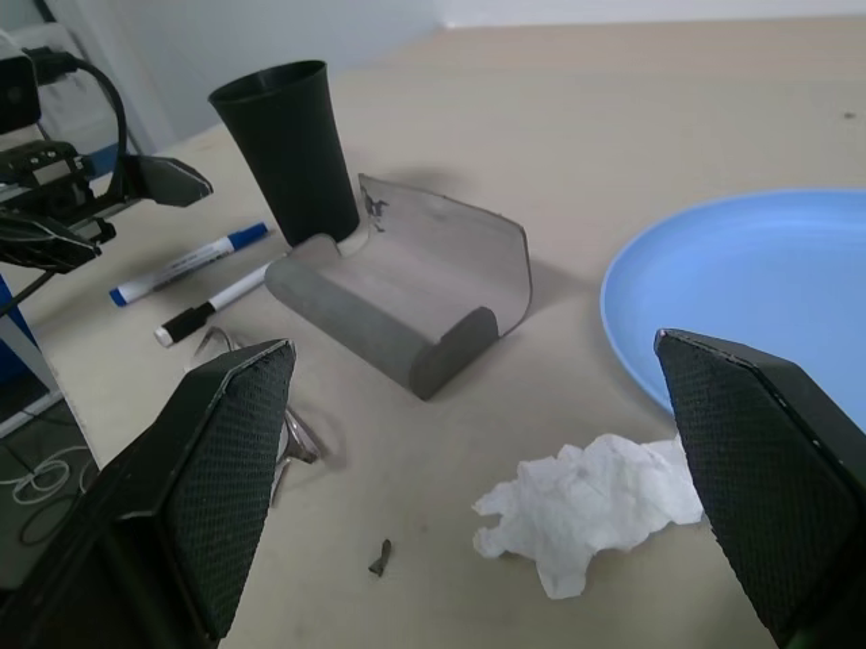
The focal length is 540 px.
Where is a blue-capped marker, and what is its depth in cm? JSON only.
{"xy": [190, 265], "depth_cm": 42.7}
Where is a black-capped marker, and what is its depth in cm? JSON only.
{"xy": [215, 306], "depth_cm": 36.7}
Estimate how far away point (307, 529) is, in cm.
22.1
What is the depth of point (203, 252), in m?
0.432
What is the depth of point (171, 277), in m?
0.422
